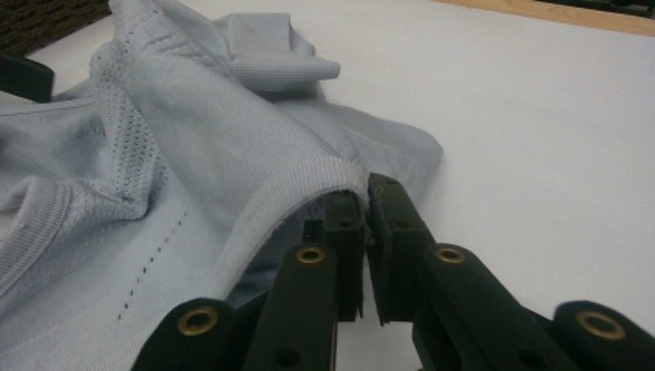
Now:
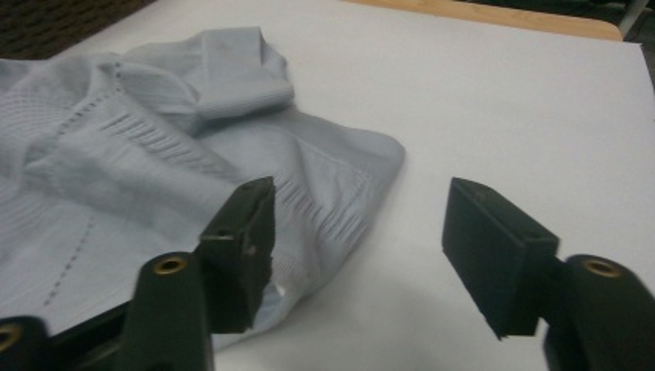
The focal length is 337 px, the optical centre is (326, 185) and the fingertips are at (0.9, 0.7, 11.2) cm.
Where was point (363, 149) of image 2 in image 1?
[403, 140]
